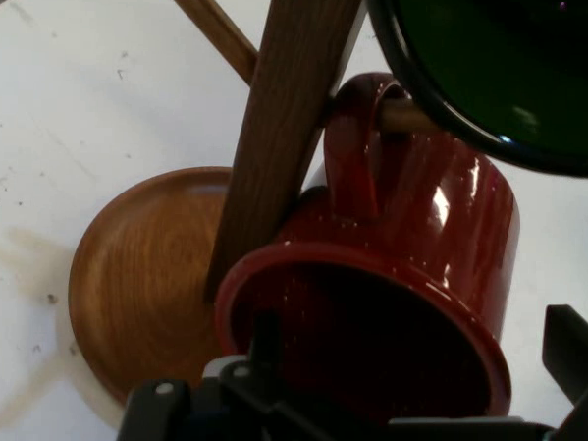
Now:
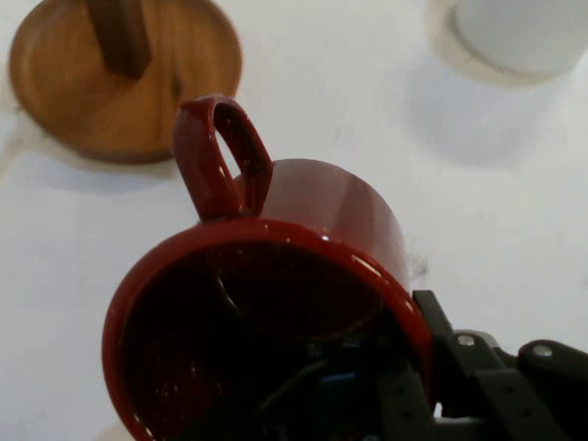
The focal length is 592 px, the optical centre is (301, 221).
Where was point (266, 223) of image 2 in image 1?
moved
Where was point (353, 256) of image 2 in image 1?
moved
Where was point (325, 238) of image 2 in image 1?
moved
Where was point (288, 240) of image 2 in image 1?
moved
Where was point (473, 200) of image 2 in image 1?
out of view
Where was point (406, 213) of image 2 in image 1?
out of view
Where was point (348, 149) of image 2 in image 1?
out of view
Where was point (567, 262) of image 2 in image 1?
out of view
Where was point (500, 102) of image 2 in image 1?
out of view
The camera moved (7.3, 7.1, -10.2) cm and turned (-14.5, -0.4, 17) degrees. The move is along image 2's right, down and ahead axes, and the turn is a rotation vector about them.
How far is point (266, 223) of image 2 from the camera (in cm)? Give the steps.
Match in image 1: it moved, so can't triangulate
Estimated depth ≈ 13.6 cm
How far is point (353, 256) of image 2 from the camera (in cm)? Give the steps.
Match in image 1: it moved, so can't triangulate
Estimated depth ≈ 13.6 cm
